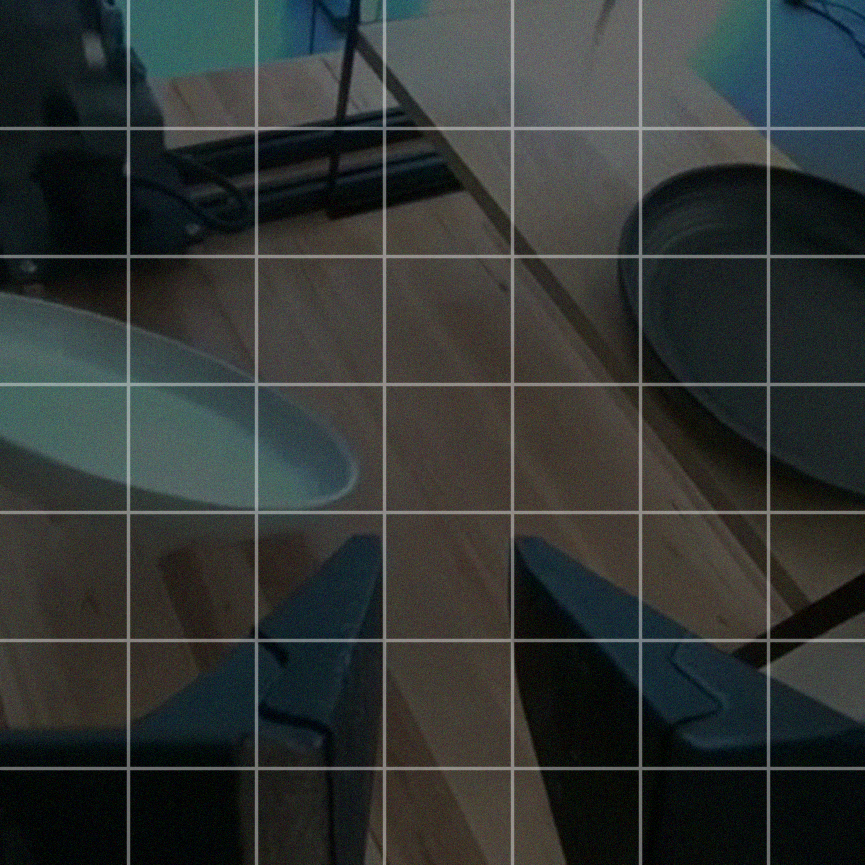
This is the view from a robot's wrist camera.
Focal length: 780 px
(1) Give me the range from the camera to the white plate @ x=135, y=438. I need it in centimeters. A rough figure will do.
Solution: Around 34cm.
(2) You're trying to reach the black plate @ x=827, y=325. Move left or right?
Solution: Right.
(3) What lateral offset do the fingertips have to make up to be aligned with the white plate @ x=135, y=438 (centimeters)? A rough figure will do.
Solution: Left by 12cm.
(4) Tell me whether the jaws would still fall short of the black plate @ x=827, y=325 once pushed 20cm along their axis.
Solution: Yes.
